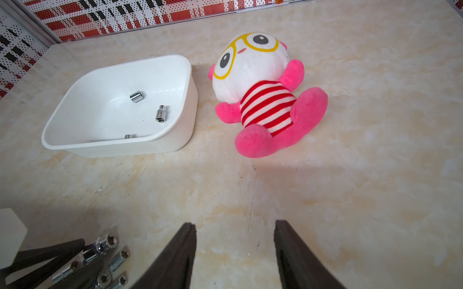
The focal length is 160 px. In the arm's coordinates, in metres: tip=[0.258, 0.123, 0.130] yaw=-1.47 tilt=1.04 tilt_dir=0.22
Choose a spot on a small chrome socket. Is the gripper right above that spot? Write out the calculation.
Small chrome socket: at (161, 114)
Going straight down, the gripper lands at: (252, 244)
Offset right in the image ~ -0.156 m
Offset up in the image ~ 0.195 m
Image right, in the arm's axes = (cos(yaw), sin(yaw)) = (cos(-1.47), sin(-1.47)) = (0.101, -0.995)
Image up, in the arm's axes = (-sin(yaw), cos(yaw)) = (0.995, 0.101)
Move = offset right * image right + offset up * image up = -0.156 * (0.101, -0.995) + 0.195 * (0.995, 0.101) = (0.178, 0.175) m
New position = tip + move = (0.258, 0.123) + (0.178, 0.175) = (0.436, 0.298) m
Length of the move = sqrt(0.178**2 + 0.175**2) = 0.250 m
Lined up (within 0.02 m)? 0.250 >= 0.02, so no
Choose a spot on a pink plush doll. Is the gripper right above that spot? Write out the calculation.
Pink plush doll: at (254, 76)
Going straight down, the gripper lands at: (252, 244)
Offset right in the image ~ 0.021 m
Offset up in the image ~ 0.173 m
Image right, in the arm's axes = (cos(yaw), sin(yaw)) = (cos(-1.47), sin(-1.47)) = (0.101, -0.995)
Image up, in the arm's axes = (-sin(yaw), cos(yaw)) = (0.995, 0.101)
Move = offset right * image right + offset up * image up = 0.021 * (0.101, -0.995) + 0.173 * (0.995, 0.101) = (0.174, -0.003) m
New position = tip + move = (0.258, 0.123) + (0.174, -0.003) = (0.432, 0.120) m
Length of the move = sqrt(0.174**2 + (-0.003)**2) = 0.174 m
Lined up (within 0.02 m)? 0.174 >= 0.02, so no
